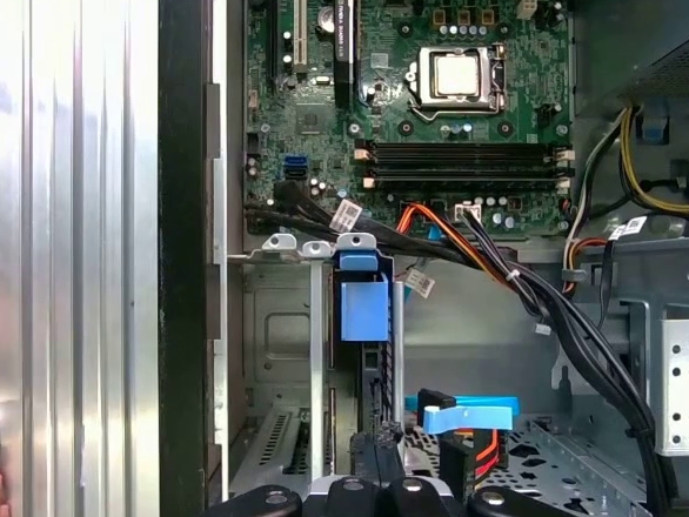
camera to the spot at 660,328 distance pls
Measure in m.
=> about 0.20 meters
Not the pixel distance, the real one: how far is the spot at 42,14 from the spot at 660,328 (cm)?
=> about 47 centimeters
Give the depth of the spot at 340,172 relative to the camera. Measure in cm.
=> about 35 centimeters
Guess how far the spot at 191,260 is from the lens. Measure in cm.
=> about 19 centimeters
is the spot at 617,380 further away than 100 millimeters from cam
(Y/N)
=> Y
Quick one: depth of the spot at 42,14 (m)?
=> about 0.37 meters
